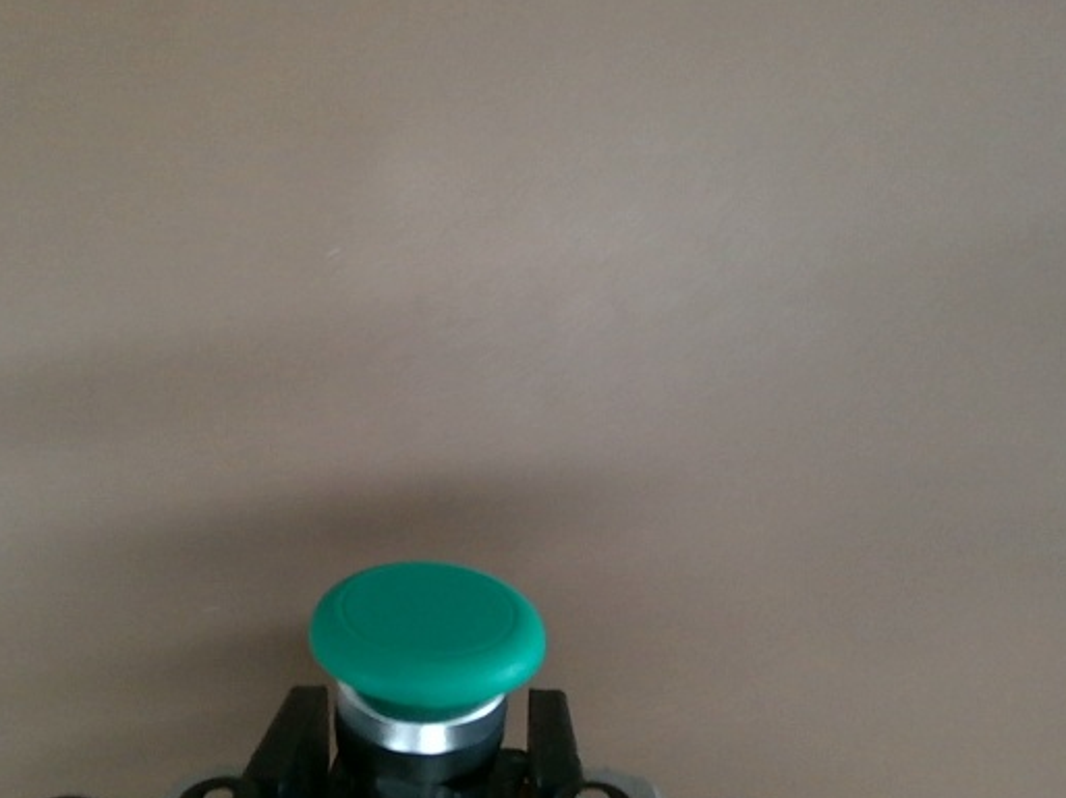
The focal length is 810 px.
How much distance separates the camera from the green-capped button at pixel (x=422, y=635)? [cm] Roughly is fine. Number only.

13

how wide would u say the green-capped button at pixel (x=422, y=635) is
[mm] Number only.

38

